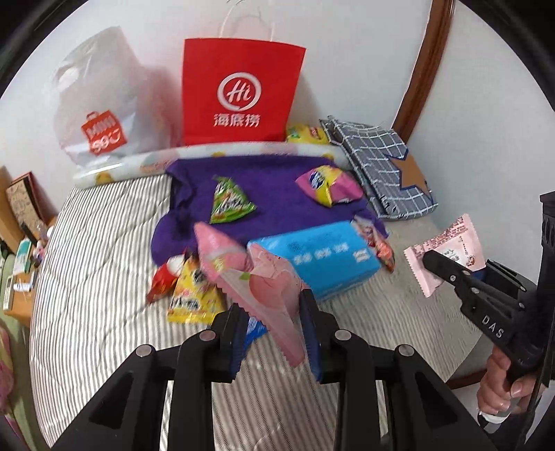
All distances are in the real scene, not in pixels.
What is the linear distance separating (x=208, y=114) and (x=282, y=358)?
43.7 cm

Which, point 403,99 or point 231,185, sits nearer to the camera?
point 231,185

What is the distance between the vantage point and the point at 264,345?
22.4cm

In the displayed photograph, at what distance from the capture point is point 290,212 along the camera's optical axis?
1.187 ft

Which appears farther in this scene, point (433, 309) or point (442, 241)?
point (433, 309)

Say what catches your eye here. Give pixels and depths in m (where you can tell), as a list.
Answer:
- yellow bag (193, 298): 0.214 m
- striped bed (90, 263)
- pink peach snack packet (269, 288): 0.106 m

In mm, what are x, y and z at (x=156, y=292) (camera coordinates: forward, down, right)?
(200, 55, -126)

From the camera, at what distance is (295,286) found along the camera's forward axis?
112 mm

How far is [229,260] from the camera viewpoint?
0.697 feet

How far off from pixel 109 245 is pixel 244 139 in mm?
342

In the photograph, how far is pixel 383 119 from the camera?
22.92 inches

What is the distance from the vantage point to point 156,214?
1.028 feet

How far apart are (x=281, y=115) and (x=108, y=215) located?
15.53 inches

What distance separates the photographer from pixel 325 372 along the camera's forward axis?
61mm

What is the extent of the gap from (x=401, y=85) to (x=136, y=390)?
0.852 meters

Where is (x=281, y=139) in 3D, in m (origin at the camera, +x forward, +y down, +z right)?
(0.450, -0.233, 0.015)

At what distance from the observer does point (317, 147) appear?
1.478ft

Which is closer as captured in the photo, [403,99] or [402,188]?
[402,188]
